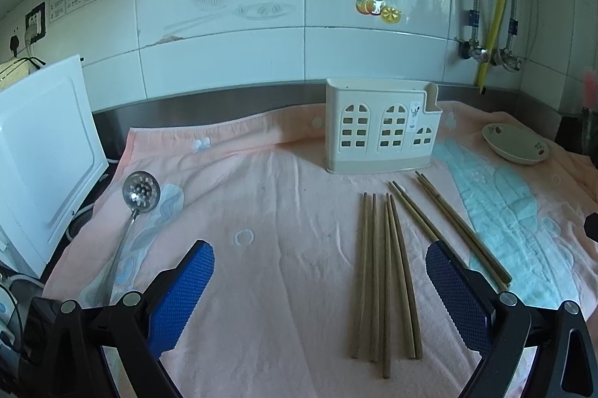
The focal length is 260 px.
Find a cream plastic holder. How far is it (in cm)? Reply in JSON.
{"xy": [380, 126], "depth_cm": 38.9}
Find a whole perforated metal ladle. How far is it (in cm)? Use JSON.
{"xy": [140, 189], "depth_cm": 32.7}
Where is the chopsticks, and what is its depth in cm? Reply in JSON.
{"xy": [386, 273], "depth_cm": 26.1}
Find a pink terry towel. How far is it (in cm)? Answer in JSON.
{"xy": [283, 277], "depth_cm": 25.8}
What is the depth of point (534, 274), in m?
0.235
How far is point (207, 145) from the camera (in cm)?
47.1
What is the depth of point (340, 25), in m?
0.453
